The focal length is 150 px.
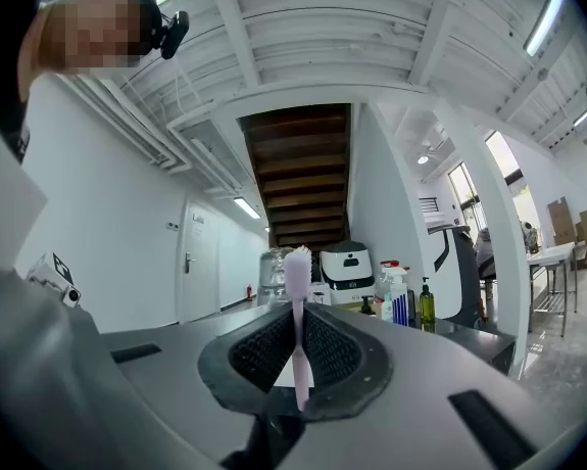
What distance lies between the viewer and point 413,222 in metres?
0.877

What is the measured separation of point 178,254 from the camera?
2090mm

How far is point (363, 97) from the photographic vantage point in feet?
3.671

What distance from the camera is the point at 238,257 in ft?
12.882

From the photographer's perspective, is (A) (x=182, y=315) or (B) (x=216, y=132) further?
(A) (x=182, y=315)

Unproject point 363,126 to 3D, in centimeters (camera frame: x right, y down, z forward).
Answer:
(78.7, -122.1, 140.7)

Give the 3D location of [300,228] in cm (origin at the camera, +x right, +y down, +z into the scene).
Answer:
(12.3, -11.5, 265.1)

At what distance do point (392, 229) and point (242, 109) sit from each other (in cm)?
183.4

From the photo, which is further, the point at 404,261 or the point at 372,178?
the point at 372,178

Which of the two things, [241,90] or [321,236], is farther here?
[321,236]

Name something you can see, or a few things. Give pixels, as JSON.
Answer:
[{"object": "pink toothbrush", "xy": [296, 271]}]

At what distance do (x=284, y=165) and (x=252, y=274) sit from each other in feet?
12.046

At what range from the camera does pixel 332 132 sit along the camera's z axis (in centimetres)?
163.9

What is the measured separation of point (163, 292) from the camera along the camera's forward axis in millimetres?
1730

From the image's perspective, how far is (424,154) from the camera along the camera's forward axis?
511.9 centimetres

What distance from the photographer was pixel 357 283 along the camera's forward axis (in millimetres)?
1452

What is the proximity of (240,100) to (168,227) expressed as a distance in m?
1.945

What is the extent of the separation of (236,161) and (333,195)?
1642mm
